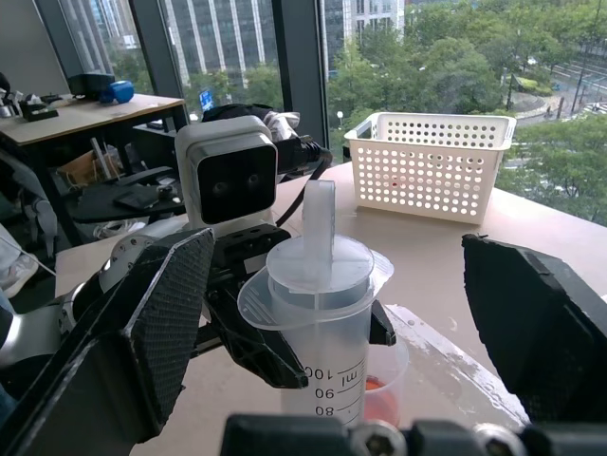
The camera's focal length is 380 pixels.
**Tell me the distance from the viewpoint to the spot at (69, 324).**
313 mm

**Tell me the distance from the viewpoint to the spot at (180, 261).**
80 mm

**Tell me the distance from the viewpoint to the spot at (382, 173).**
637 mm

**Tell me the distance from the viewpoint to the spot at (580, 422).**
61 mm

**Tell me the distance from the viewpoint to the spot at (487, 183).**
560 mm

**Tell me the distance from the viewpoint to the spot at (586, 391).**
61 mm

